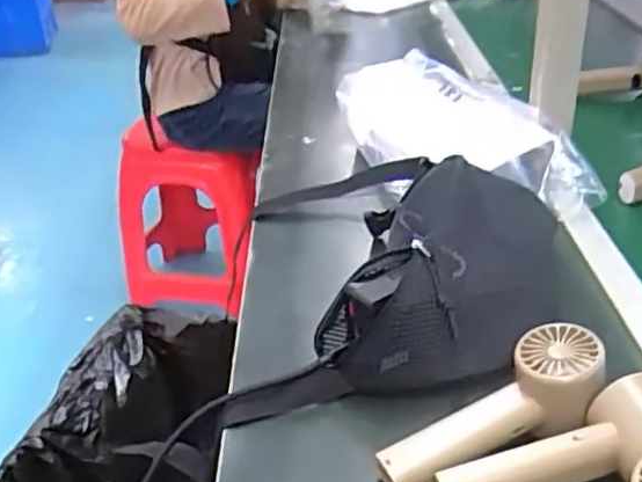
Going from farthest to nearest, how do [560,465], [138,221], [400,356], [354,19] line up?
[138,221] > [354,19] > [400,356] > [560,465]

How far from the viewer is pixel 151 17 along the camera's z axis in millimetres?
1399

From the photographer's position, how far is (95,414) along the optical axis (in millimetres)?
772

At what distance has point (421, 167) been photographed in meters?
0.759

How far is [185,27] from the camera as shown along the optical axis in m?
1.460

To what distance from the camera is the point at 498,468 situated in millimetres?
413

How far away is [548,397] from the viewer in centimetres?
44.8

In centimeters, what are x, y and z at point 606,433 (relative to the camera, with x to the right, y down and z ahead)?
(16.7, 11.3, 41.5)

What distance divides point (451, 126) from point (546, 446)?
491 mm

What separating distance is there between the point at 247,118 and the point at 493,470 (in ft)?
3.875

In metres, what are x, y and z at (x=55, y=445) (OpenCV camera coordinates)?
(-0.254, 0.196, 0.713)

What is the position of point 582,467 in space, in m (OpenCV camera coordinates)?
(0.151, 0.131, 0.409)

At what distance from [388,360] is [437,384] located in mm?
41

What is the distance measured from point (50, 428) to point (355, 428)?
35.1 centimetres

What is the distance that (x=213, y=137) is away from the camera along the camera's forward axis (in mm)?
1571

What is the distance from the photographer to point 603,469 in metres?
0.409

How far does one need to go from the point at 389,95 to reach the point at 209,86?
73.1cm

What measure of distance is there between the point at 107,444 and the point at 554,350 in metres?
0.485

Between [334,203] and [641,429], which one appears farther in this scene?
[334,203]

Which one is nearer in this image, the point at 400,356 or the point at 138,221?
the point at 400,356

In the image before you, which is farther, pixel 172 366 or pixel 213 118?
pixel 213 118

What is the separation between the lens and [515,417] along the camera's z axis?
45.4cm

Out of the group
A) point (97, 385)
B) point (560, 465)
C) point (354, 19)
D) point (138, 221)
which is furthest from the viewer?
point (138, 221)
